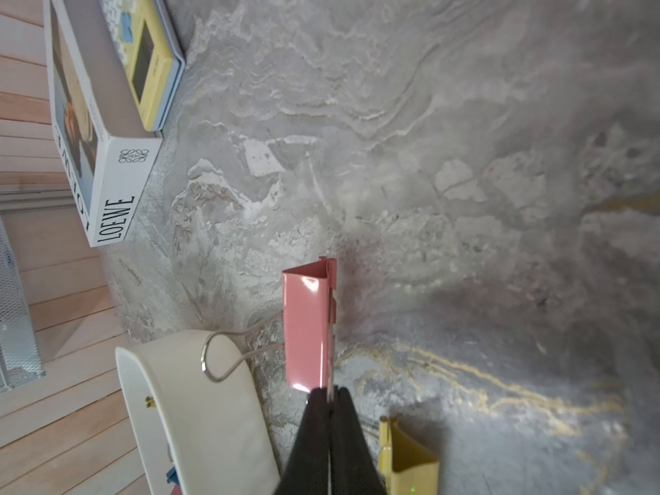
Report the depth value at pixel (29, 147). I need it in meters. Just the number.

0.489

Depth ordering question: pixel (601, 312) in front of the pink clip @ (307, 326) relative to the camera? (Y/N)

Y

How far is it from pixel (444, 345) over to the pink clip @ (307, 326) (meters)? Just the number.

0.054

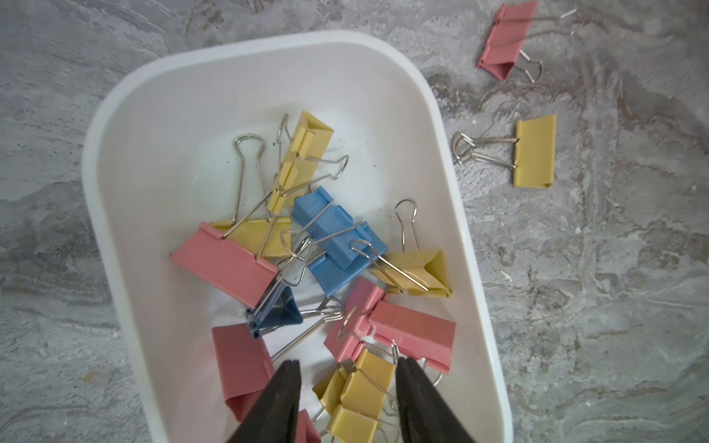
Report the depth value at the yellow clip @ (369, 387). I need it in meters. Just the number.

0.166

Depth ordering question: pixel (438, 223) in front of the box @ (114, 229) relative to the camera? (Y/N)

N

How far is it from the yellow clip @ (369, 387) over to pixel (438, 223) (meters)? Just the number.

0.112

